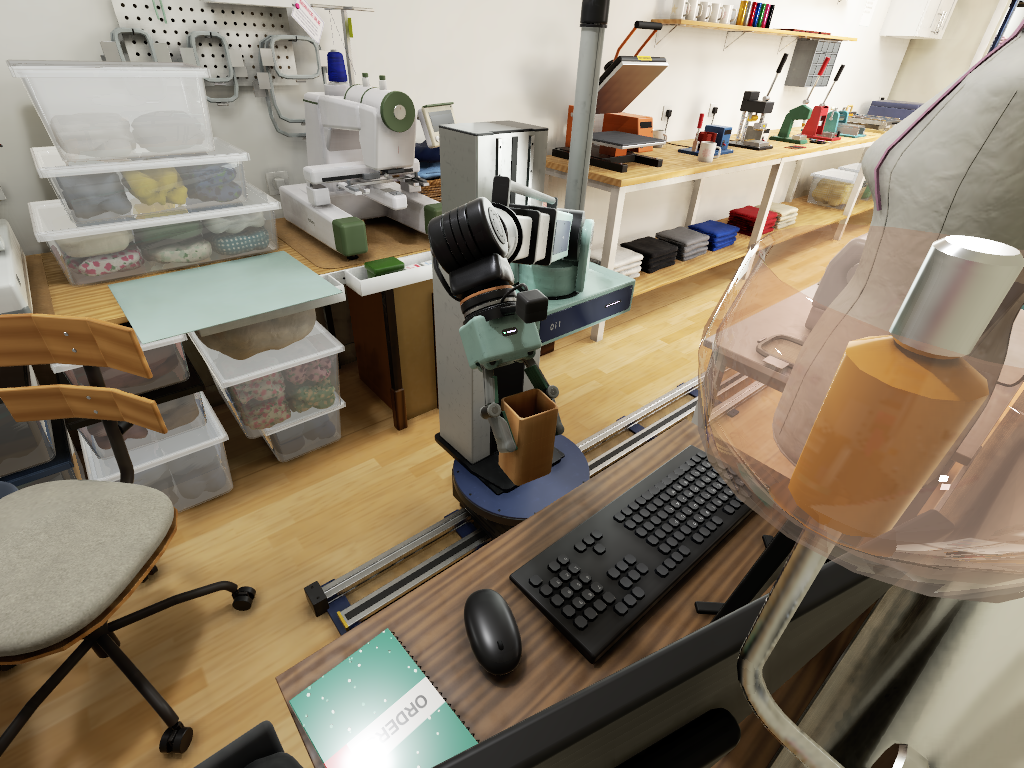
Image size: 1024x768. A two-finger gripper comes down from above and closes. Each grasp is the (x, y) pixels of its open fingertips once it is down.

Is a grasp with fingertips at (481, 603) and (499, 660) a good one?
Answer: No

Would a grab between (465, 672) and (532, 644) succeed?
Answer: Yes

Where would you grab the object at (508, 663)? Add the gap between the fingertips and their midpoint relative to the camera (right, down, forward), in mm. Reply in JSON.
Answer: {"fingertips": [[459, 646], [522, 625]], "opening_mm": 81, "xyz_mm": [-25, 311, 633]}

